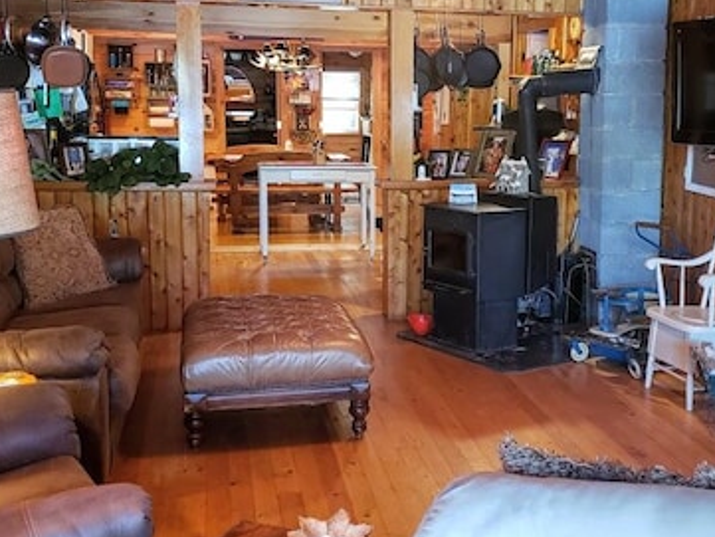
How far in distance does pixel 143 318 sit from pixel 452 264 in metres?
2.01

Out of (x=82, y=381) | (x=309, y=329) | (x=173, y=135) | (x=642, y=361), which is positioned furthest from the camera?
(x=173, y=135)

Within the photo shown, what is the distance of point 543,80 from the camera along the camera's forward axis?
5.36 m

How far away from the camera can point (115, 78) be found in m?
10.7

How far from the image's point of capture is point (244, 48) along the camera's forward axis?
11612mm

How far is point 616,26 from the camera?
526 cm

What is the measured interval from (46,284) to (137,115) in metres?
6.76

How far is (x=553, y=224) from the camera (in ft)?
17.6

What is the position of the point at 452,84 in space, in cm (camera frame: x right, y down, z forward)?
(79, -152, 709)

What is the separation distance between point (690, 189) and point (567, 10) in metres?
1.58

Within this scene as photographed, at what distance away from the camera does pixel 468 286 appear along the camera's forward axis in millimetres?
5104

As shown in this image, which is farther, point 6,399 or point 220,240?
point 220,240

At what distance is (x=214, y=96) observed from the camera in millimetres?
11034

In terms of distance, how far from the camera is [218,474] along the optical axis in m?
3.63

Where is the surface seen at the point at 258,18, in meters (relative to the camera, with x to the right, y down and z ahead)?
(-0.90, -2.28, 7.95)

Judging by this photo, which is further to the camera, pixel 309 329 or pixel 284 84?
pixel 284 84

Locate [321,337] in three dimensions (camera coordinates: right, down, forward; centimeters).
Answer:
(-15, 30, 383)

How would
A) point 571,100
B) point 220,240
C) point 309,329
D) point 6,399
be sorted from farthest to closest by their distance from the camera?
point 220,240, point 571,100, point 309,329, point 6,399

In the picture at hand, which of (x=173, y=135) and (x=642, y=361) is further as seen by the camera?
(x=173, y=135)

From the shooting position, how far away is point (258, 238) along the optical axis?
30.2ft

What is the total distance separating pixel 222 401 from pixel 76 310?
980 mm

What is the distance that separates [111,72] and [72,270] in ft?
21.8

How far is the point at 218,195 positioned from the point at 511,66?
381 centimetres
